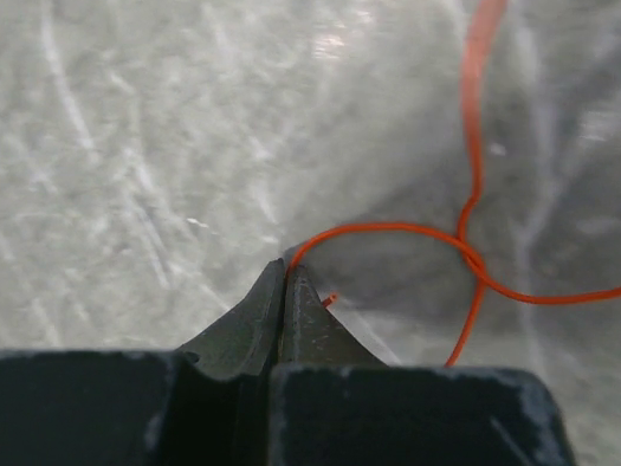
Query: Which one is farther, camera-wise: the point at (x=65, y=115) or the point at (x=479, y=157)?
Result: The more distant is the point at (x=65, y=115).
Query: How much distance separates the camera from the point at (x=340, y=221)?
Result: The camera is 13.6 centimetres from the point at (x=340, y=221).
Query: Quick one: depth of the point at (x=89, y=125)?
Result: About 16.0 centimetres from the camera.
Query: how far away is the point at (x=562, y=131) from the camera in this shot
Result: The point at (x=562, y=131) sits about 10.1 centimetres away.
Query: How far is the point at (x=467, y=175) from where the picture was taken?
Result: About 11.4 centimetres.
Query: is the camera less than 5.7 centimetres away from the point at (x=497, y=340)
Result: no
